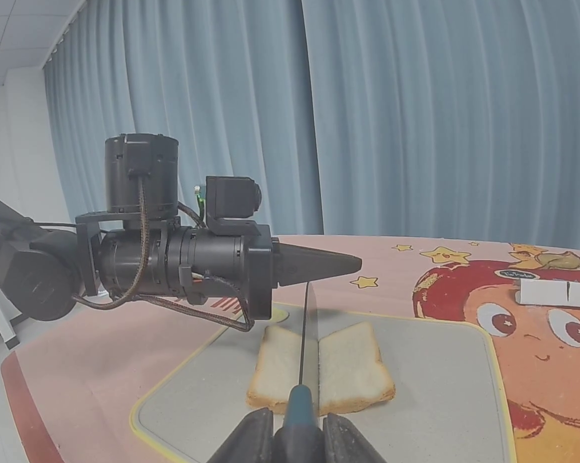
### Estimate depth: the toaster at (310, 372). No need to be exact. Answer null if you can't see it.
null

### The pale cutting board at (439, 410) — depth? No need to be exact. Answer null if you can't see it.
5 inches

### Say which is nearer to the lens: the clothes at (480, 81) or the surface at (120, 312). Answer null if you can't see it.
null

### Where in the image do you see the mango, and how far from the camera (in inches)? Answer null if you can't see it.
null

